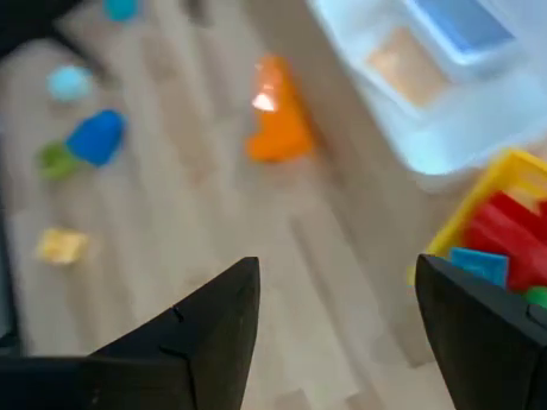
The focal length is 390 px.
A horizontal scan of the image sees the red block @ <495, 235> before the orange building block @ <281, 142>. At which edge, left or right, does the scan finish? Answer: left
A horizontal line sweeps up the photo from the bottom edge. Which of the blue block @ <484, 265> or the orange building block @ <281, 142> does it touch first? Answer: the blue block
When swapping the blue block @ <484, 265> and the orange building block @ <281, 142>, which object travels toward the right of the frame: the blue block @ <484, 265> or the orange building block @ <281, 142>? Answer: the orange building block
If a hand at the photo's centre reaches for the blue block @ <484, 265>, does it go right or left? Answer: right
